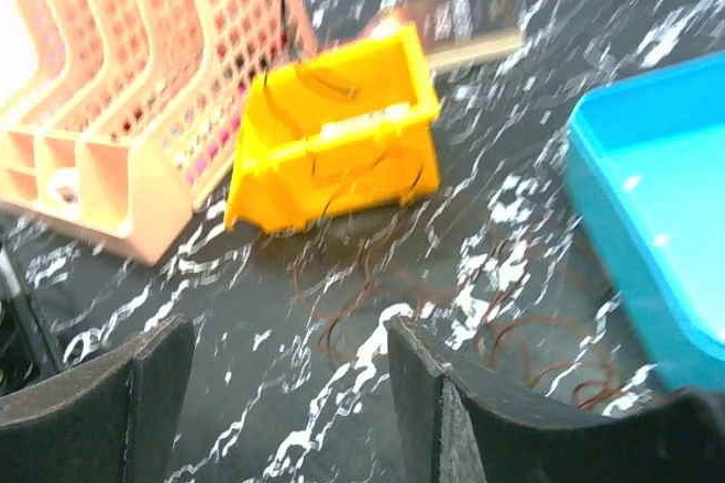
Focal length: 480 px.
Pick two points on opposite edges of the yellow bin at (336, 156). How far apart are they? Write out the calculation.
Real size ~ 13.3 cm
Edge pixels: (301, 62), (347, 212)
Size in pixels = sqrt((347 - 301)**2 + (212 - 62)**2) = 157 px
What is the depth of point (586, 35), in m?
0.42
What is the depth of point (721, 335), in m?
0.24
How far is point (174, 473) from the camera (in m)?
0.30
